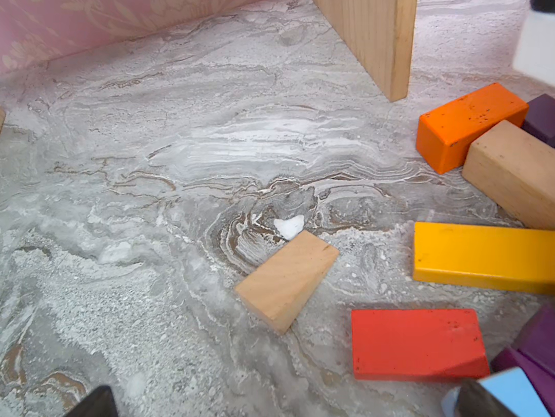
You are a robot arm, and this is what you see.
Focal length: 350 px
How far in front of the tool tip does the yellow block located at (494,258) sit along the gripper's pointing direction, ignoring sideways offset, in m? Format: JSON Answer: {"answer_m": 0.087}
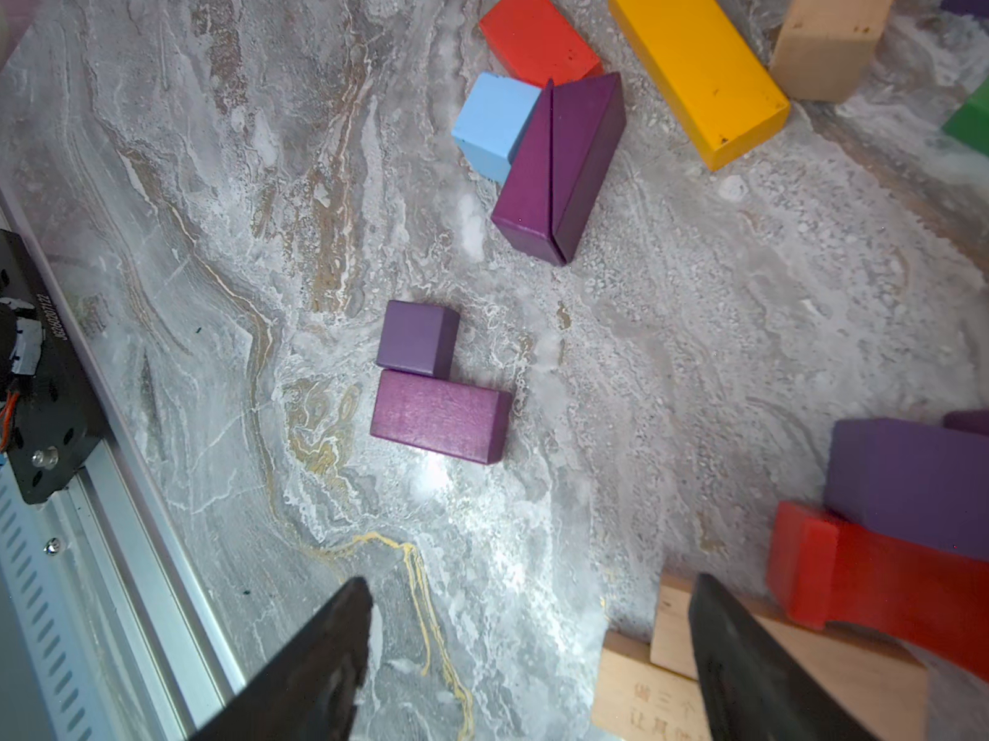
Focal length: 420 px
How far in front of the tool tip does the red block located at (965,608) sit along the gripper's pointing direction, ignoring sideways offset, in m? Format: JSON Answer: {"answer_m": 0.012}
